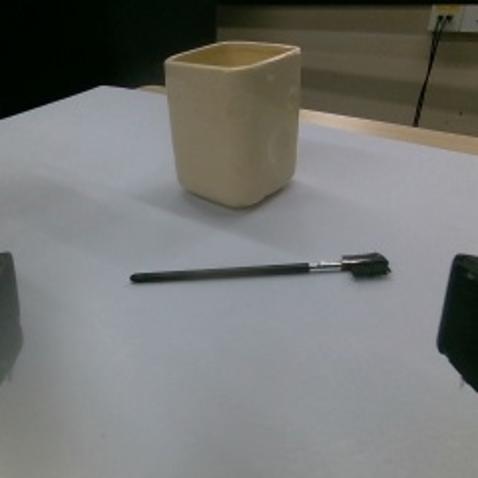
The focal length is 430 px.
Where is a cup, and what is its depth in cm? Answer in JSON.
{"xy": [232, 78], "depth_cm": 28.1}
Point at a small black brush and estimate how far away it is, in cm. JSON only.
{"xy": [363, 263], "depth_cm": 26.7}
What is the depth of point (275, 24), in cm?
152.0
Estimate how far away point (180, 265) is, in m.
0.291
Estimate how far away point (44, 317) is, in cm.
26.0
